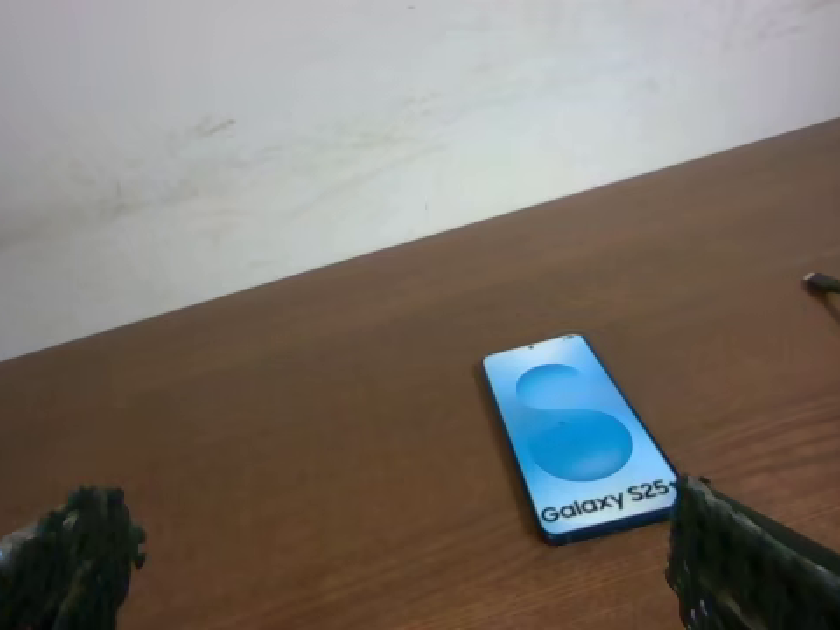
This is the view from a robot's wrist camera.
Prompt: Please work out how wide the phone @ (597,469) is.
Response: 0.073 m

